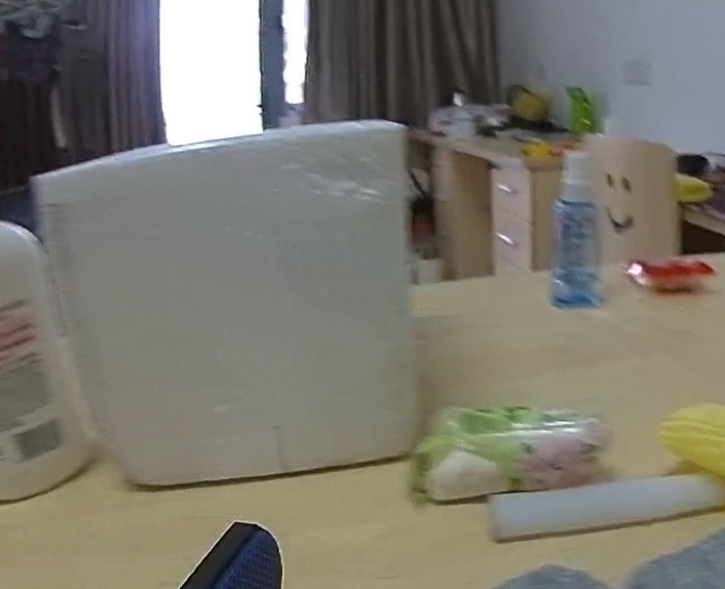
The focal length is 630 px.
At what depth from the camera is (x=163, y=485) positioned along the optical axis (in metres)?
0.308

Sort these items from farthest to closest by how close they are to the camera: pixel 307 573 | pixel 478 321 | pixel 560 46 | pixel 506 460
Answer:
1. pixel 560 46
2. pixel 478 321
3. pixel 506 460
4. pixel 307 573

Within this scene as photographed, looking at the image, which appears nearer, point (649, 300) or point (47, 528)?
point (47, 528)

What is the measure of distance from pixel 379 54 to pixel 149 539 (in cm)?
353.9

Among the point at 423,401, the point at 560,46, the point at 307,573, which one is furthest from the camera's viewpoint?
the point at 560,46

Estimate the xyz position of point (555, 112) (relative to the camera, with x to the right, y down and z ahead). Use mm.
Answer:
(857, -861, 2764)

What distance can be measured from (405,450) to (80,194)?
0.199 meters

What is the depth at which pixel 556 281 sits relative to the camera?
1.643 ft

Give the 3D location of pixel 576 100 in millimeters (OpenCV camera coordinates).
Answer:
(836, -810, 2396)

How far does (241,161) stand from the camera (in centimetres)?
26.4

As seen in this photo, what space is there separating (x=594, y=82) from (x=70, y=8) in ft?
9.620

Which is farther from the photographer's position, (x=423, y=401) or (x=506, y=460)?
(x=423, y=401)

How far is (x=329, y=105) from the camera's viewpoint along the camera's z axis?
11.560 ft

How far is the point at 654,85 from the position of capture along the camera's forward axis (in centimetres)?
190.6

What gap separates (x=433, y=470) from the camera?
0.883ft

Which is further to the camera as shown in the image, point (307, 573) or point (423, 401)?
point (423, 401)

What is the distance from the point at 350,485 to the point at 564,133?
97.63 inches

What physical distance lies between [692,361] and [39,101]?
12.678 feet

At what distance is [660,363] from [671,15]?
72.41 inches

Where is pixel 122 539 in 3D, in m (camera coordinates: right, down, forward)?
(-0.120, 0.110, 0.271)

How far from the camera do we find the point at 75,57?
3024mm

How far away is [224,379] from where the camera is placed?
291 millimetres

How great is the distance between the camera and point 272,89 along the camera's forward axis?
364.5 cm
